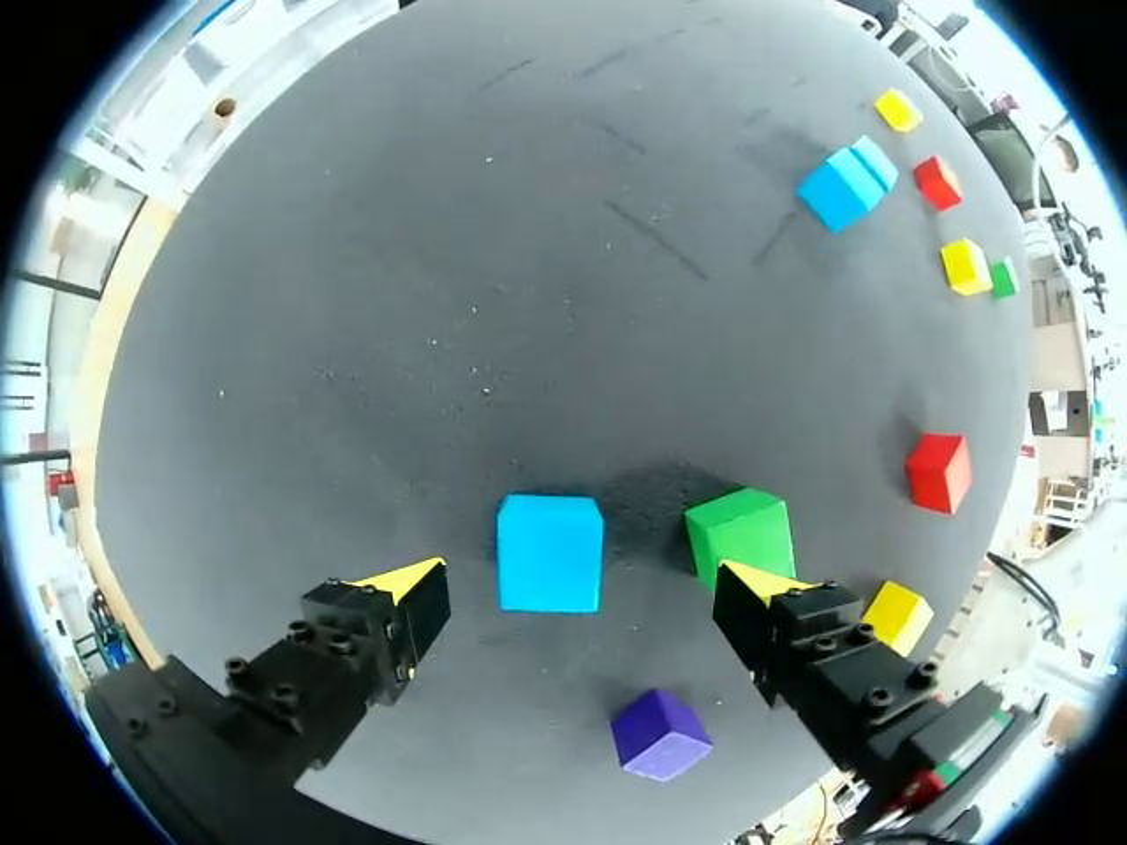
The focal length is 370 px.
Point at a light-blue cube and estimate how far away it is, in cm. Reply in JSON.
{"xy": [550, 536], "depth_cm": 10.3}
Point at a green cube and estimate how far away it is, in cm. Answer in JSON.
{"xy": [742, 527], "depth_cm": 10.6}
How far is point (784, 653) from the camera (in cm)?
6.1
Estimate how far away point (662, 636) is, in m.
0.13
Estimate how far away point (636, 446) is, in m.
0.13
